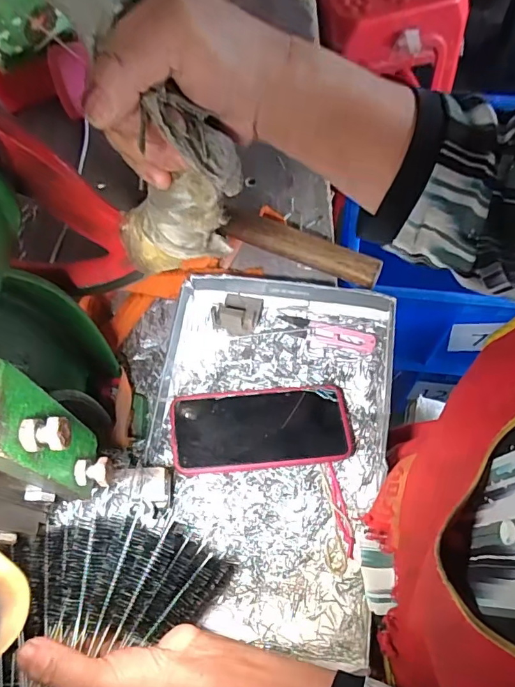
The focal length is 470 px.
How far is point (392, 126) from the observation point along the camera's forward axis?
32.3 cm

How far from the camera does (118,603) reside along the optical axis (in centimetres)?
27.3

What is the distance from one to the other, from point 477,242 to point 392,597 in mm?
263

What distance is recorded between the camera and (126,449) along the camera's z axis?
38.7 cm

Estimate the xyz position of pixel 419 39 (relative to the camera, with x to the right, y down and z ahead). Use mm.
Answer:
(317, -534, 1090)

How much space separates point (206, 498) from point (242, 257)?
0.269m

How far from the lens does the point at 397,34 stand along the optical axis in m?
1.070

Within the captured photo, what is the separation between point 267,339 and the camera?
1.626 feet

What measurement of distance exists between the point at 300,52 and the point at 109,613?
1.094 feet

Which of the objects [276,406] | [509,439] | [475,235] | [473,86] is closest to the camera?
[509,439]

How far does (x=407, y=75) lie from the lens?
1.168 meters

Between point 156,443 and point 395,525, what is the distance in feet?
0.727

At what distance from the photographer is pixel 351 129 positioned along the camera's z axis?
321mm

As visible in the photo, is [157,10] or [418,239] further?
[418,239]

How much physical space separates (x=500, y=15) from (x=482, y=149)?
1.881 metres

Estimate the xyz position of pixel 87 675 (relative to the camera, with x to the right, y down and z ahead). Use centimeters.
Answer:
(-10.0, 19.7, 23.9)

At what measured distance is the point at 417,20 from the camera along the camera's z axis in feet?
3.517

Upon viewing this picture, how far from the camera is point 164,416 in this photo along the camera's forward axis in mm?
447

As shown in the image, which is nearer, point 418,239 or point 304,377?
point 418,239

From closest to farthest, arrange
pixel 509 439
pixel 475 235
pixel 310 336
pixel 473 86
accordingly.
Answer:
pixel 509 439
pixel 475 235
pixel 310 336
pixel 473 86

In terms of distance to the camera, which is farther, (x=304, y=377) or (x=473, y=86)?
(x=473, y=86)

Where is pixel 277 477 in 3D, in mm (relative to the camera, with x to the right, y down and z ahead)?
(19, 133, 417)

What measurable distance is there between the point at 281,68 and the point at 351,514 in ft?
1.056
